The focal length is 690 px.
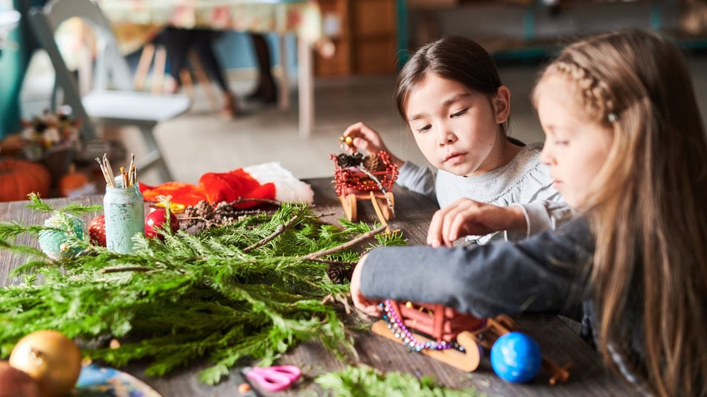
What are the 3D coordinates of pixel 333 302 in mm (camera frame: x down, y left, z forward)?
(144, 28, 960)

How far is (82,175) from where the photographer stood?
121 inches

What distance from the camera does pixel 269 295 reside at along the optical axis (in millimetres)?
946

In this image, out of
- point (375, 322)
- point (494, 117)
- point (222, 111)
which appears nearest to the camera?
point (375, 322)

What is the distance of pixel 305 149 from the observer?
167 inches

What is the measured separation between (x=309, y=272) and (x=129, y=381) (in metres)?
0.33

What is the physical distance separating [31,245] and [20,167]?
5.92ft

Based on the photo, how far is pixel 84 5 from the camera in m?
3.18

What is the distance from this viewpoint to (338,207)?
1.43 meters

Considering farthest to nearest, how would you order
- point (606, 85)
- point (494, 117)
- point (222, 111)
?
point (222, 111), point (494, 117), point (606, 85)

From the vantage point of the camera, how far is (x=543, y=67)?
2.98 ft

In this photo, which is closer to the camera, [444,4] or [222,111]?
[222,111]

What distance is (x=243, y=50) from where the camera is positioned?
20.3 feet

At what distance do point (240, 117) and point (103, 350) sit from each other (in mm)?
4367

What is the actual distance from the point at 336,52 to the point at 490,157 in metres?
5.12

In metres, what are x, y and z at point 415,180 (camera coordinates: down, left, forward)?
(-0.04, -0.14, 1.53)

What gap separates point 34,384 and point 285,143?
3.73 metres

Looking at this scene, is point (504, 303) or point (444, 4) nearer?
point (504, 303)

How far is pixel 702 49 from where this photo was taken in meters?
6.90

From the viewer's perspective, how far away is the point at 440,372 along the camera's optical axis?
81 centimetres

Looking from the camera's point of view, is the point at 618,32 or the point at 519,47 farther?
the point at 519,47

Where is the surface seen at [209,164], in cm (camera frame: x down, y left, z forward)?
(-20, 83, 398)

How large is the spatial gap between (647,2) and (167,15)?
4818mm
